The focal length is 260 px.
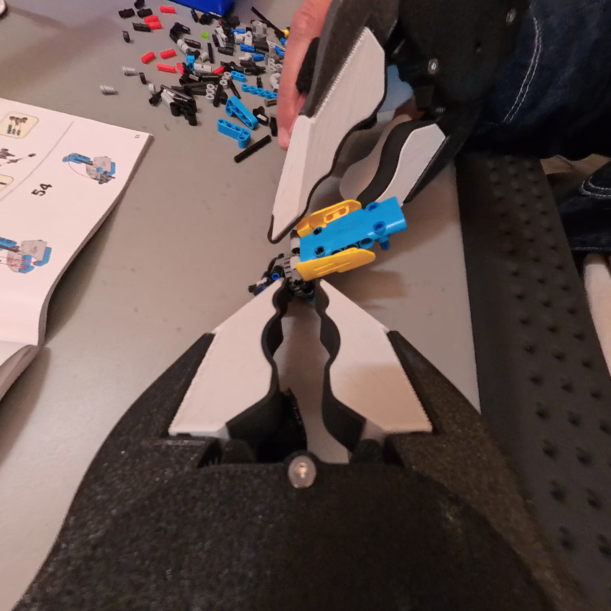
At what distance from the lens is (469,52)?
0.403 feet

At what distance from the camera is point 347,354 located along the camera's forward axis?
0.280ft

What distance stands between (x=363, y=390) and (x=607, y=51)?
330 mm

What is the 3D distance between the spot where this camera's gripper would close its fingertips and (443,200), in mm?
197

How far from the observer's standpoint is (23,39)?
0.231 metres

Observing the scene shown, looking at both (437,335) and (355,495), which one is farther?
(437,335)

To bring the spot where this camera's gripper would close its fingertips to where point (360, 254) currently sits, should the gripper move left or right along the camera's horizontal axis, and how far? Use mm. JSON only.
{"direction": "right", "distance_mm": 27}

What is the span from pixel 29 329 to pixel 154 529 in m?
0.157

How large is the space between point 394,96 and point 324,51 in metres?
0.060

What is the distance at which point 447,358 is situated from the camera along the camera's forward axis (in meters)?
0.190

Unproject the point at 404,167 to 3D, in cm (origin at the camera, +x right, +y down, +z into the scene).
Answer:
(5.8, -8.1, 15.0)

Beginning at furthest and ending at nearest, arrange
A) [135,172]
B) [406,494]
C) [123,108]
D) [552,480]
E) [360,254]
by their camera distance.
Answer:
[123,108], [135,172], [552,480], [360,254], [406,494]

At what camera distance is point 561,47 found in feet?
0.631

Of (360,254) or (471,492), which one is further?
(360,254)

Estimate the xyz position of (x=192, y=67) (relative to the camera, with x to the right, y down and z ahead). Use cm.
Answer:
(-11.5, -24.1, 26.0)

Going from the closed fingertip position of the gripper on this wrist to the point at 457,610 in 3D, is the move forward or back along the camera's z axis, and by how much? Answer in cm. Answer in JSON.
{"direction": "back", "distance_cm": 11.6}

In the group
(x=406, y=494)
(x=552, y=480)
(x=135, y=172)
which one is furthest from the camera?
(x=135, y=172)

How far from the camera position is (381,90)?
12.2 cm

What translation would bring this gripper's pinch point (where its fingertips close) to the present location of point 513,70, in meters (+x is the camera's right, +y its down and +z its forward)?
(0.163, -0.169, 0.048)

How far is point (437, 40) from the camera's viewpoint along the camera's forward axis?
4.56 inches

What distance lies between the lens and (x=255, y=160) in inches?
9.05

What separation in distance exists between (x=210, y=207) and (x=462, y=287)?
0.219 meters

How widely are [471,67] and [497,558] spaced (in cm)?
18.7

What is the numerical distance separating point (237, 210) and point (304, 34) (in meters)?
0.111

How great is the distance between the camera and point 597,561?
0.443 ft

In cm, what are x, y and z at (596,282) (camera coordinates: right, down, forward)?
(31.2, -2.4, 27.5)

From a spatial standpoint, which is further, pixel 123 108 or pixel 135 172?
pixel 123 108
